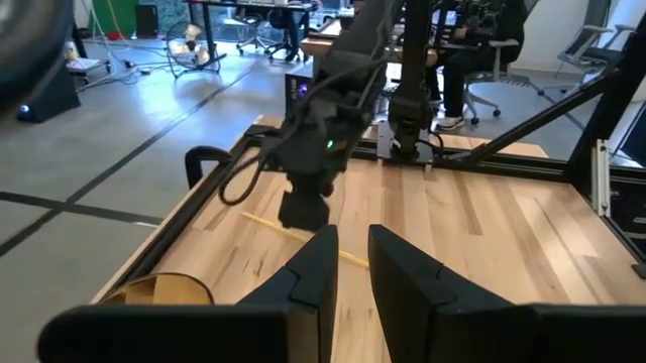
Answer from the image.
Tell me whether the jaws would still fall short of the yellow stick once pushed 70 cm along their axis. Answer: No.
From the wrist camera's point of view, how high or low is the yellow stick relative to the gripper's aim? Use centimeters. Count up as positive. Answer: -21.6
